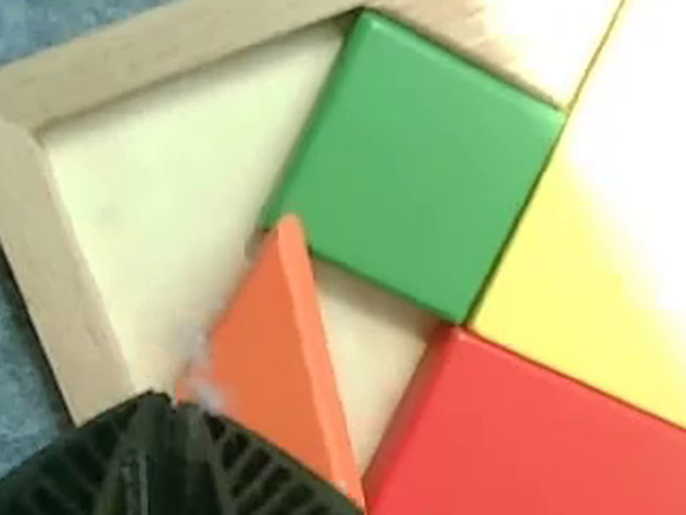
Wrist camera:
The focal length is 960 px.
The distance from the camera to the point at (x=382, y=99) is 14.5 centimeters.
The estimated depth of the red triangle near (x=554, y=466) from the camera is 15.9 centimeters.
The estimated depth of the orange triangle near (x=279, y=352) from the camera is 14.1 centimeters.
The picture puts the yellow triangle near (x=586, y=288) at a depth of 15.6 centimeters.
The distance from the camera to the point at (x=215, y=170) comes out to 15.0 centimeters.
